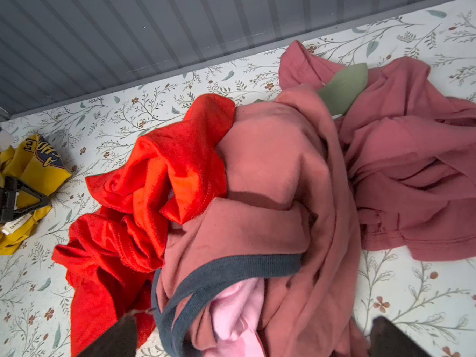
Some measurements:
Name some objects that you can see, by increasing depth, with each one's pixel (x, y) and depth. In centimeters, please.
- red cloth: [112, 254]; 22.9 cm
- olive green cloth: [338, 94]; 30.0 cm

